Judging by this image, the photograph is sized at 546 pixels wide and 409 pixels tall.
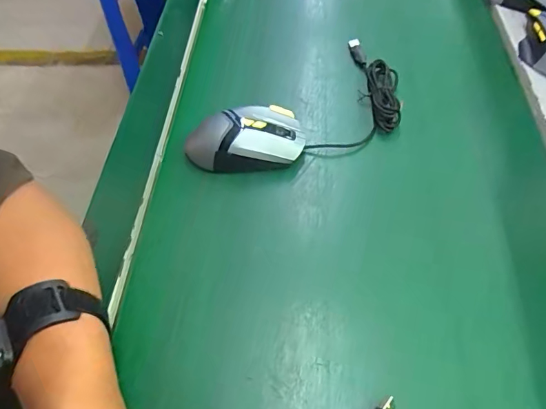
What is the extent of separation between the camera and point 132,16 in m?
1.784

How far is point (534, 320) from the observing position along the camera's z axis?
0.390 m

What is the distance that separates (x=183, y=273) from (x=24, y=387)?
266 mm

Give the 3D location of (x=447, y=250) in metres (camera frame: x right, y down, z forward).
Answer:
(0.189, 0.050, 0.440)

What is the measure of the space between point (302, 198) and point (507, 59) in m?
0.336

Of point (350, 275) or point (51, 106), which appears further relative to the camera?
point (51, 106)

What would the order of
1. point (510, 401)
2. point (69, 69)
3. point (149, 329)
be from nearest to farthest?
point (510, 401)
point (149, 329)
point (69, 69)

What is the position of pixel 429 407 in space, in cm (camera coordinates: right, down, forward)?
(15.0, 19.5, 39.2)

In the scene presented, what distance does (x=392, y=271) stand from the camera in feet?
1.472

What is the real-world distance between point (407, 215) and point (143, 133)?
1.392 ft

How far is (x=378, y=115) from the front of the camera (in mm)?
449

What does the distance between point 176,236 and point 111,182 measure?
21.7 centimetres

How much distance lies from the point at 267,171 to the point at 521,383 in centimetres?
31.6

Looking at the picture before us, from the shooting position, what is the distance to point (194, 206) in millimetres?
496

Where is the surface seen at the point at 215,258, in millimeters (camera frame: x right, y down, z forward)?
(-68, 64, 493)

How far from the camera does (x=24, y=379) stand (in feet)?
0.793

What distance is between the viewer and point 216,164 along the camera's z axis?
42.8 cm

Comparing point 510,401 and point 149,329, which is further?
point 149,329

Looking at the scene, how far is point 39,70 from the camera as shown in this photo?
223.8cm

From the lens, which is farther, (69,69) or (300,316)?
(69,69)

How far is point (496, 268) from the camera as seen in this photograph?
0.417 m

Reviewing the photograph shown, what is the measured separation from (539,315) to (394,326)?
0.452 ft

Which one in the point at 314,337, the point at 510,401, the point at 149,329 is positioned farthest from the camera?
the point at 149,329
